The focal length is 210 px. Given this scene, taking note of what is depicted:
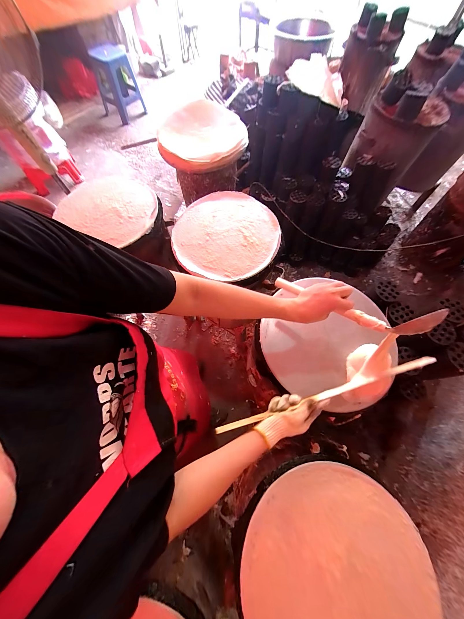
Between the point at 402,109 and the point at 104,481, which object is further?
the point at 402,109

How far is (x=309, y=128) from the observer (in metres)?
1.17

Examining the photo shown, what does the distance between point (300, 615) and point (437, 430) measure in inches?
44.33

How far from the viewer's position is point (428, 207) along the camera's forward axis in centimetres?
204.8

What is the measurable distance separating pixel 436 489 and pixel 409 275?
1.36 m

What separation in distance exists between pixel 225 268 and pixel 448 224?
1.62 metres

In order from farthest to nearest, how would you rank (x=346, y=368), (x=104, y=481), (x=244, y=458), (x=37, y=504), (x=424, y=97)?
(x=424, y=97) > (x=346, y=368) > (x=244, y=458) > (x=104, y=481) > (x=37, y=504)

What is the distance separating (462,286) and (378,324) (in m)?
1.95

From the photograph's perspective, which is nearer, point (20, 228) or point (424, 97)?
point (20, 228)

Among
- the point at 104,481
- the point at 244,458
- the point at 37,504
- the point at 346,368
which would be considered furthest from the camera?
the point at 346,368

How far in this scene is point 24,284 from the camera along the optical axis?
0.17 meters

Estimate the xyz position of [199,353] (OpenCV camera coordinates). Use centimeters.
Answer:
(-22.5, 30.5, 147.0)

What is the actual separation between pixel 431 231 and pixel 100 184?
198.4 cm

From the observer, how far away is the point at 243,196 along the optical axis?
820mm

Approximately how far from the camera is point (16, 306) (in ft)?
0.55

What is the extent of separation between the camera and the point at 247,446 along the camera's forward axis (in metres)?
0.42

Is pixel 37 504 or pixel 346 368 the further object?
pixel 346 368

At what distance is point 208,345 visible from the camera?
4.818 ft

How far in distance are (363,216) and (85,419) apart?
5.631 feet

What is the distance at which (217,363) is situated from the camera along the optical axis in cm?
143.2

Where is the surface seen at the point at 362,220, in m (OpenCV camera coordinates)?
(0.855, -0.581, 1.395)

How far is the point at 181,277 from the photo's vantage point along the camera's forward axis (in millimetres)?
343

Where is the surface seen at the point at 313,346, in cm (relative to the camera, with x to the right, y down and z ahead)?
(22.5, 10.2, 58.6)
